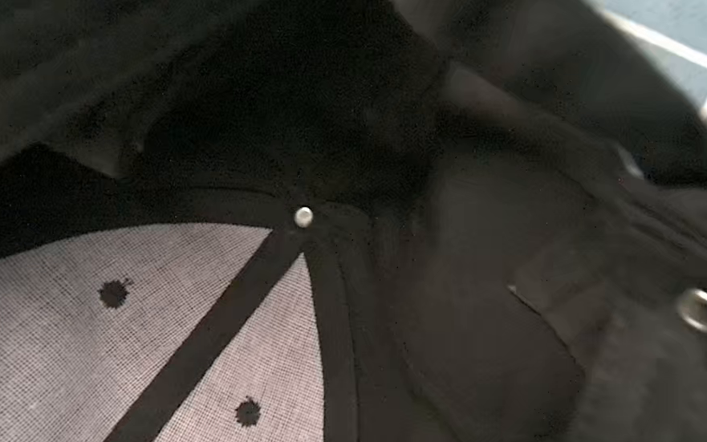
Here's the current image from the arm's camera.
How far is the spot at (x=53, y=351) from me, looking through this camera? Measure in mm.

It's about 176 mm away.

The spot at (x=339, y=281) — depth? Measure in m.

That's 0.23 m.

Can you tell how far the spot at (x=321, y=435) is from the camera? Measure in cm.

It's 19 cm away.

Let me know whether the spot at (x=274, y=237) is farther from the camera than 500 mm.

no

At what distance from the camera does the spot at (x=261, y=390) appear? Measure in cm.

Maybe 20 cm.

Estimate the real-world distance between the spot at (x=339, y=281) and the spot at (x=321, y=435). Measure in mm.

Around 60 mm, point to point.

